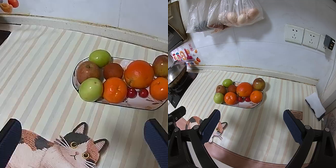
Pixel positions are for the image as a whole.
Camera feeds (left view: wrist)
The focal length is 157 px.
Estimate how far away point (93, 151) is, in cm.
33.9
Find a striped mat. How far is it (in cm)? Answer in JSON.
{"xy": [30, 80], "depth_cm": 46.8}
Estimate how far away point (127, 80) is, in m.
0.395
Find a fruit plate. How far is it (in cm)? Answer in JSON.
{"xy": [134, 104], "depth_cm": 39.0}
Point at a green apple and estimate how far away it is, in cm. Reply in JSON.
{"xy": [91, 90], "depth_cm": 35.1}
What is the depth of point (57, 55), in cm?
52.3
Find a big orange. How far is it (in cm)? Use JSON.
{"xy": [139, 74], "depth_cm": 37.8}
